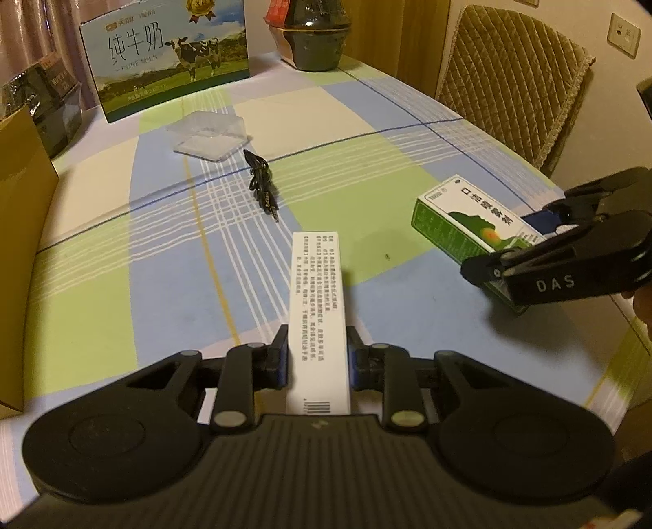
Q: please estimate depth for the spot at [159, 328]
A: 181 mm or so.
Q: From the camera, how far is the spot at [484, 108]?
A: Looks like 696 mm.
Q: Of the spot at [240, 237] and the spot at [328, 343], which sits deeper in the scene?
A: The spot at [240, 237] is further away.
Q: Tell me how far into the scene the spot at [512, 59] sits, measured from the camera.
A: I'd say 544 mm.
